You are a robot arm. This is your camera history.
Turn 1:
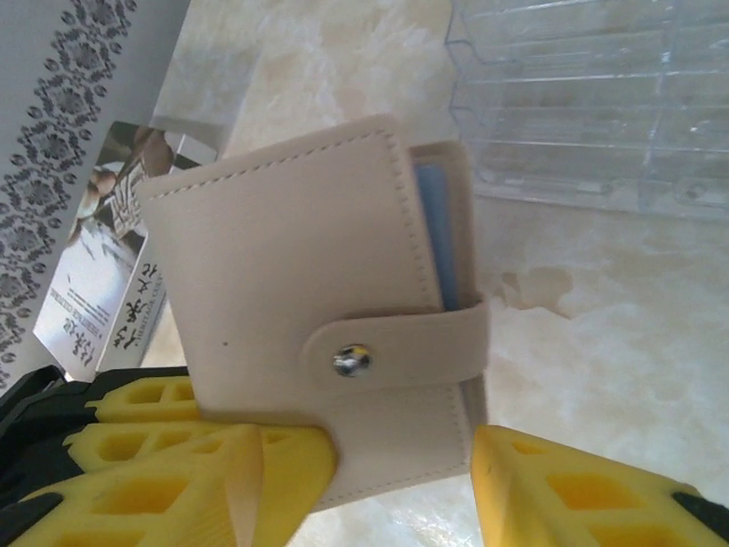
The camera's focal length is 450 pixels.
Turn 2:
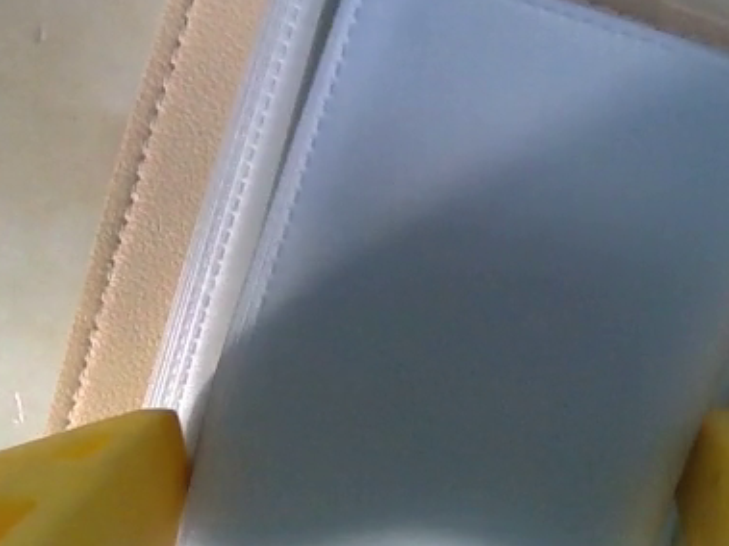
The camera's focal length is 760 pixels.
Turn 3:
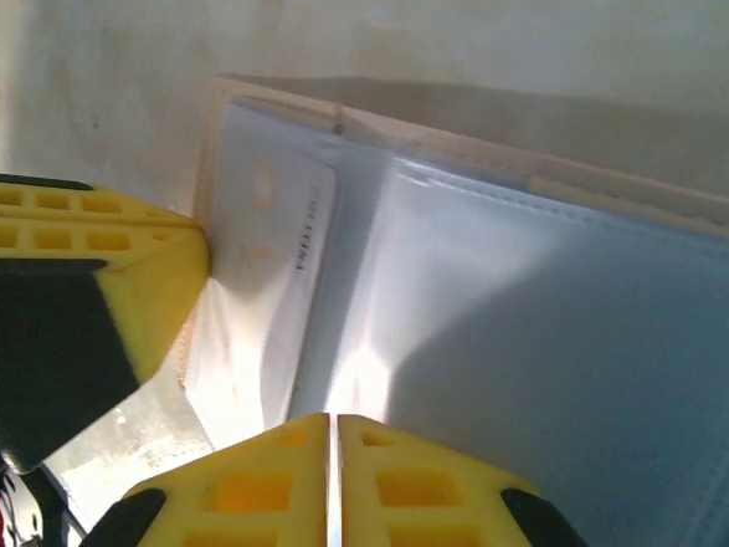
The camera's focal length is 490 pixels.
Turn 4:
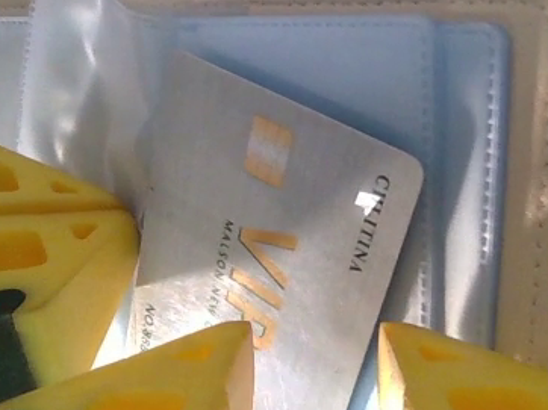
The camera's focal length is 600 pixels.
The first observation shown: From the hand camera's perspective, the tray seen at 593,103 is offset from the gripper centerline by two inches up.
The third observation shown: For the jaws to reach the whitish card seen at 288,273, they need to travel zero inches left, zero inches up and two inches forward.
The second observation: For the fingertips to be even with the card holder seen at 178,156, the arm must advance one inch.
